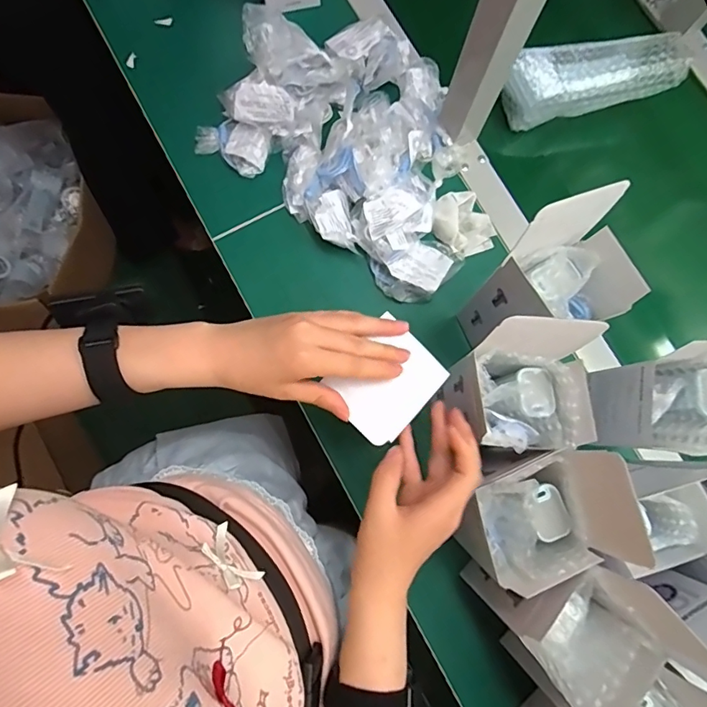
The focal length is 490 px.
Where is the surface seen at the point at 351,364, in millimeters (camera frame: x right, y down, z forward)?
(-1, 7, 348)

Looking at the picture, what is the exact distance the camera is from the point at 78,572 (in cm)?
19.7

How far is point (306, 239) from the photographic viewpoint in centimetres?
56.9

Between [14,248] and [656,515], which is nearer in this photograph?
[656,515]

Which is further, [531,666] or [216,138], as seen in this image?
[216,138]

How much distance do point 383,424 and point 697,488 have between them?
0.801ft

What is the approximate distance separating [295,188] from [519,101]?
10.91 inches

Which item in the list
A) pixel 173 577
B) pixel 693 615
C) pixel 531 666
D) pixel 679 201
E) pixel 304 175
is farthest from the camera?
pixel 679 201

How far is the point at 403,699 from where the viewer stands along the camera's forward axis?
33.5cm

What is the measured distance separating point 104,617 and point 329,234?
1.377ft

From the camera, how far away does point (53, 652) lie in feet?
0.57

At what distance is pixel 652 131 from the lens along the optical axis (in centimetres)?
75.1

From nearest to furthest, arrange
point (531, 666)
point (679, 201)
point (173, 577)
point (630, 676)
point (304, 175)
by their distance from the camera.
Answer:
point (173, 577) → point (630, 676) → point (531, 666) → point (304, 175) → point (679, 201)

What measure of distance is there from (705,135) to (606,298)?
52.8 centimetres

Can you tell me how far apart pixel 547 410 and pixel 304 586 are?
0.743 feet

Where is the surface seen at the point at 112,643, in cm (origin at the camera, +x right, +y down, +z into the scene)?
(-9.3, 11.2, 18.9)

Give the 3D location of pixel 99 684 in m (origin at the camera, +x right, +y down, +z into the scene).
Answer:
(-0.092, 0.120, 0.178)

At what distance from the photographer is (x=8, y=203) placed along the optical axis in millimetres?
983

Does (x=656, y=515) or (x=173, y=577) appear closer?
(x=173, y=577)

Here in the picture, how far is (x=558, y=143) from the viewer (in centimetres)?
65.3

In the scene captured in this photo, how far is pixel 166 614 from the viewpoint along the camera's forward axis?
22.5 centimetres

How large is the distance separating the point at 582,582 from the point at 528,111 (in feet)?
1.63

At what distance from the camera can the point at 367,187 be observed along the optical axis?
0.53 m
